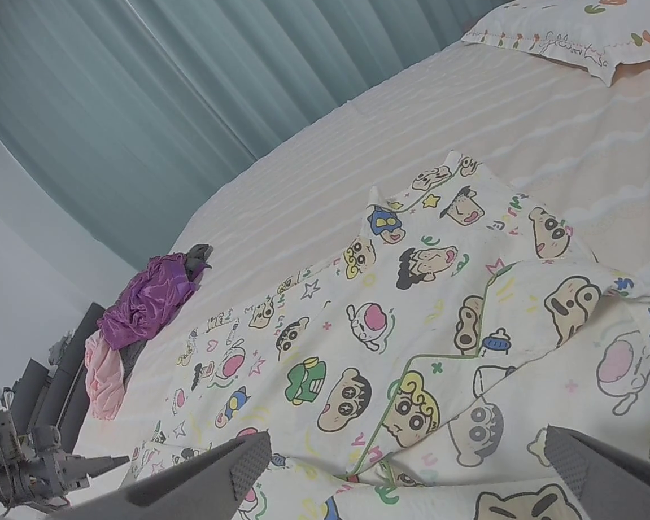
Prompt: What is the distance between the camera and point x=406, y=293? Roughly is fine.
Response: I'd say 0.24 meters.

Prompt: What is the depth value of point x=411, y=153? Roughly is fine.
Response: About 0.43 meters.

Prompt: I want to know how far point x=183, y=237 is from the camera. Roughly is fine.
Response: 1.38 meters from the camera.

Prompt: i need the depth for point x=648, y=436
Roughly is fine.
Response: The camera is 0.07 meters from point x=648, y=436.

Prompt: I'm checking: point x=398, y=370 further than 0.08 meters from the camera?
Response: Yep

Prompt: How far does point x=570, y=275 lie from the point of view of this shot? Roughly is fine.
Response: It's roughly 0.13 meters from the lens.

Prompt: Depth reading at point x=437, y=433? Roughly is fine.
Response: I'd estimate 0.15 meters.

